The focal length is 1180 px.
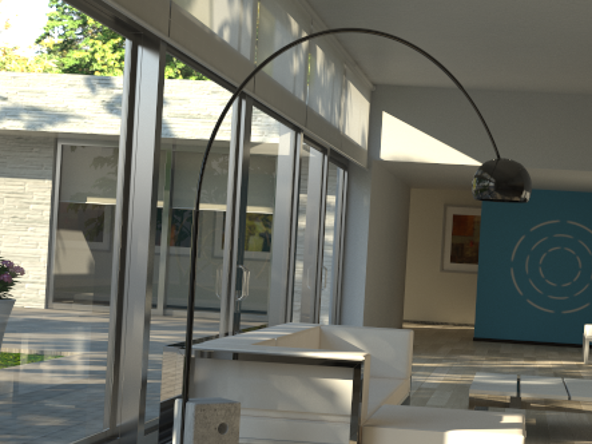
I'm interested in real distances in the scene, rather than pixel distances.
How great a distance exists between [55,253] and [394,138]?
28.4 feet

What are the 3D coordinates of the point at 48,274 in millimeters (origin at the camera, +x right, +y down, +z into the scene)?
(-1025, 223, 5096)

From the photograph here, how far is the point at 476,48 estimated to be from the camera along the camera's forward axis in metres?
10.8

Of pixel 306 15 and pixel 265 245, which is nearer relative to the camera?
pixel 265 245

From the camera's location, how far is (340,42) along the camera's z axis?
1105 centimetres

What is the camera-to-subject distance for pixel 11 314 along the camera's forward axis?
475 cm

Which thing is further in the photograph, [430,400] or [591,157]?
[591,157]

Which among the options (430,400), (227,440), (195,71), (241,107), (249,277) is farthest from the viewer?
(430,400)

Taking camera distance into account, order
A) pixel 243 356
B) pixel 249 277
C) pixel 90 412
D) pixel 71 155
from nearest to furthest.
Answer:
pixel 243 356 → pixel 71 155 → pixel 90 412 → pixel 249 277

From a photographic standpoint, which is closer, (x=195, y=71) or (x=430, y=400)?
(x=195, y=71)

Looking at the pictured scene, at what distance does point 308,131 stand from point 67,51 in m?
4.71

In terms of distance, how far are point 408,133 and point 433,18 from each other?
385cm

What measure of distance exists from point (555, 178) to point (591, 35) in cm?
475

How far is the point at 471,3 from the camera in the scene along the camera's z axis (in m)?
8.99

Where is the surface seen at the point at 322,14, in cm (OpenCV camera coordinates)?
(23, -170, 984)

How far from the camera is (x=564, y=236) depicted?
1641 centimetres

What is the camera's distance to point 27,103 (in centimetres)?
481

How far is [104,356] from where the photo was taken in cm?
581

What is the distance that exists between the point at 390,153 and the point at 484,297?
156 inches

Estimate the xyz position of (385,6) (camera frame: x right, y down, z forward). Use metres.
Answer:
(0.71, -1.69, 9.34)

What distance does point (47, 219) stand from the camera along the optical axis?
5054 mm

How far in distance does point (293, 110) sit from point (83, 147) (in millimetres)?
3911

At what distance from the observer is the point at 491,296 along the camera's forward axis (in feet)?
54.4
